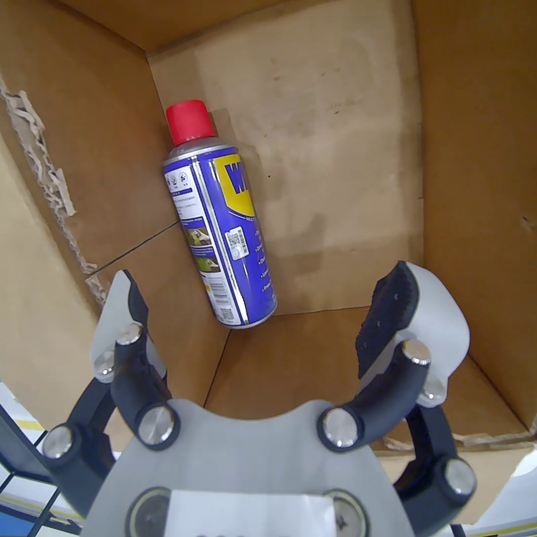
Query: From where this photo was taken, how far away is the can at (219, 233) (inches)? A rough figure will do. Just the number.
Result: 8
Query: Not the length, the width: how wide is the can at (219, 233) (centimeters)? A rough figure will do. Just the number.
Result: 6
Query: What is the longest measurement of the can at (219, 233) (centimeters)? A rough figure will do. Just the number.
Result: 19
